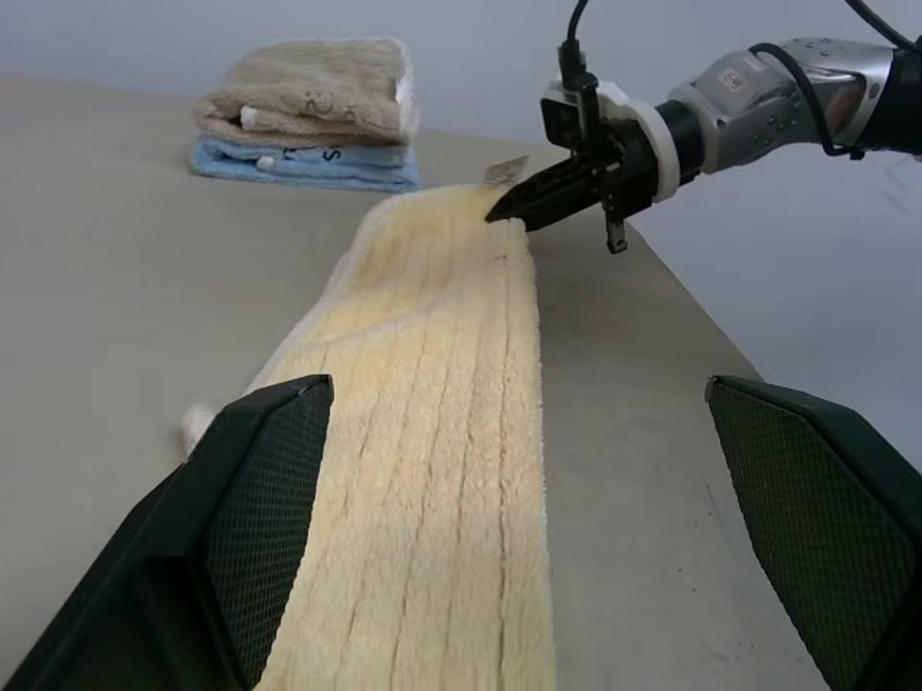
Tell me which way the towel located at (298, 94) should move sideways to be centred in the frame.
right

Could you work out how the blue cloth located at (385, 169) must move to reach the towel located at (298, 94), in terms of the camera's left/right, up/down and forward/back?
left: 5.1 centimeters, up: 3.7 centimeters and back: 4.2 centimeters

